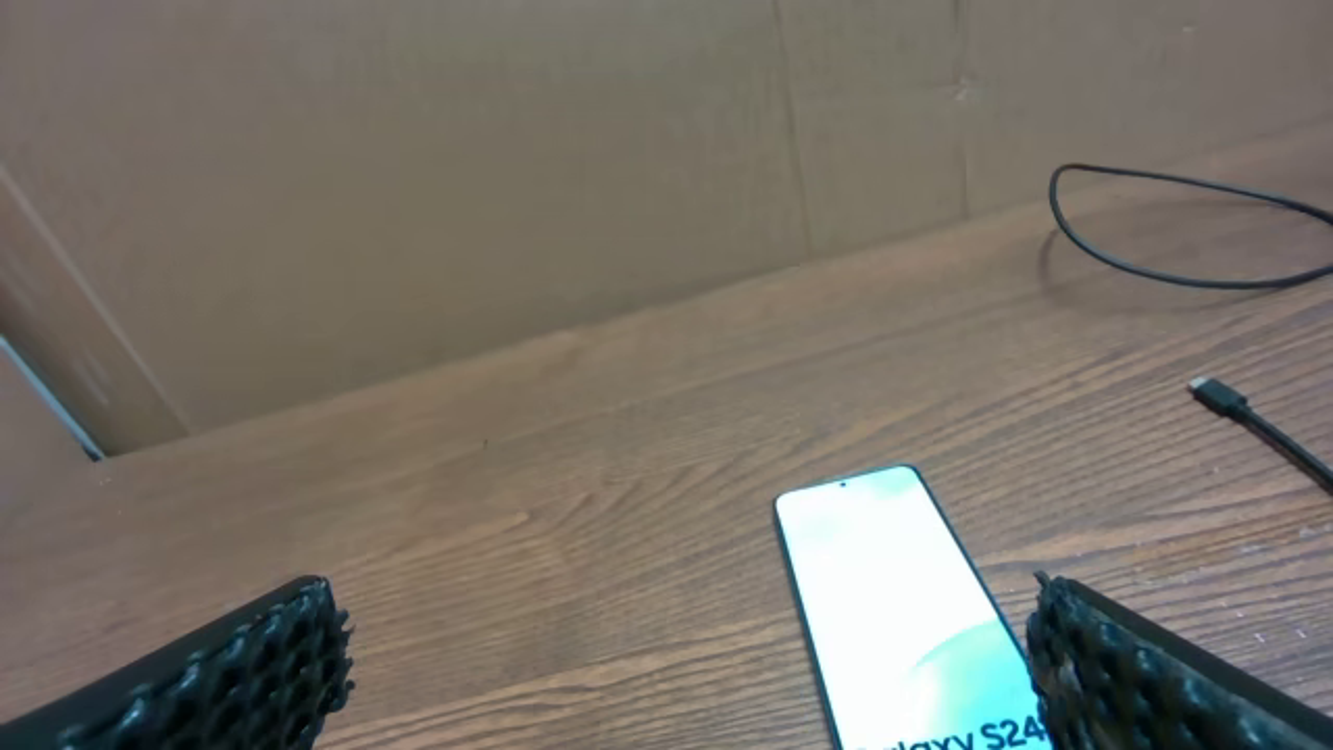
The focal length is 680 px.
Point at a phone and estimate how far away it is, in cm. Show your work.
Pixel: (919, 655)
Edges: (814, 647), (991, 600)
Span in the image = sqrt((991 - 814)^2 + (647 - 600)^2) = 183 px
Physical span: about 7.2 cm
Depth = focal length * physical span / span in the image = 680 * 7.2 / 183 = 26.8 cm
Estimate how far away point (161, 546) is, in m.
0.478
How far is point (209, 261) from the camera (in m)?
0.607
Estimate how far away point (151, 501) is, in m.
0.544
